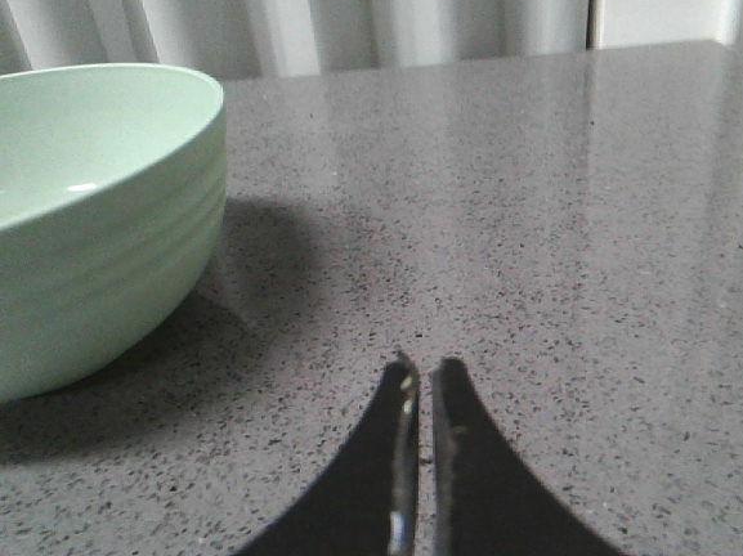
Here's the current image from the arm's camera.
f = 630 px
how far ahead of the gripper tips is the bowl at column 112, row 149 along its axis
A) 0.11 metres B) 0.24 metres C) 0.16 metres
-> B)
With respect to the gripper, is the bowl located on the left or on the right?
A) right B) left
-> B)
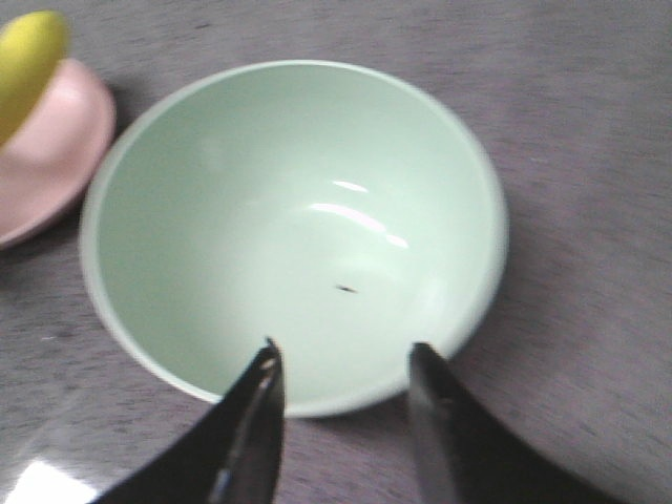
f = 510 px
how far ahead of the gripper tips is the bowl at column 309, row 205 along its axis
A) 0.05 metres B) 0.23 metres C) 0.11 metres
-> B)
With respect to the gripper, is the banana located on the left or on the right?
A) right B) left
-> B)
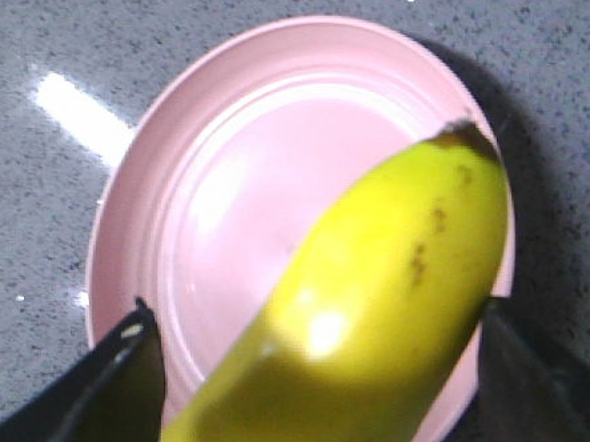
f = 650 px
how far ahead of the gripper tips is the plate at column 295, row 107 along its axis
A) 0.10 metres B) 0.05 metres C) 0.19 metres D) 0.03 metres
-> C)
